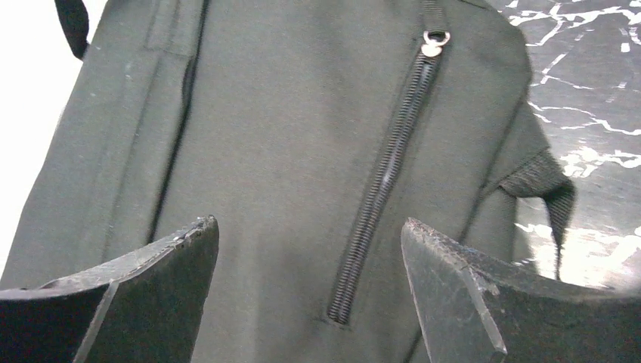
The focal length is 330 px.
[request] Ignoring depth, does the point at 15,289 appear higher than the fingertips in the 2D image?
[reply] nope
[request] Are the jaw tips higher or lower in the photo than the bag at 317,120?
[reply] lower
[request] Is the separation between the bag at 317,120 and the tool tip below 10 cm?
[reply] yep
